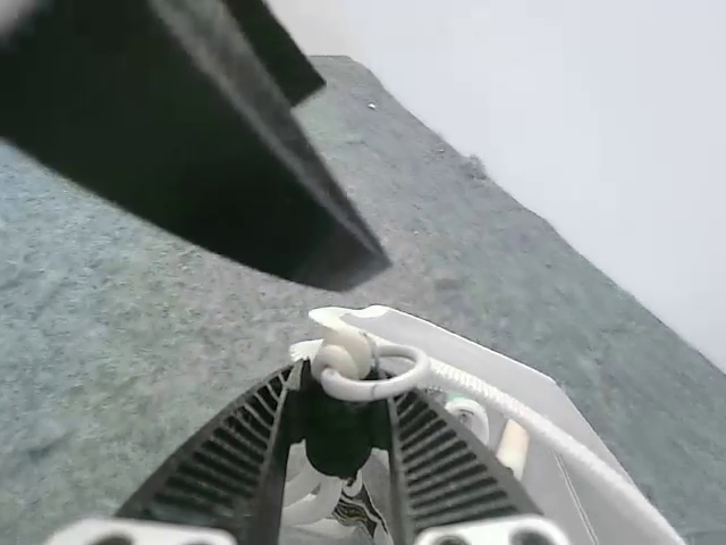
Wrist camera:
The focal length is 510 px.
Depth estimate for the spot at pixel (102, 470), please. [centimeters]

About 22.4 cm.

In this picture, how far from the camera is the spot at pixel (287, 343)? [centimeters]

About 28.8 cm.

Which one is more in the foreground, the spot at pixel (351, 299) or the spot at pixel (605, 246)?

The spot at pixel (351, 299).

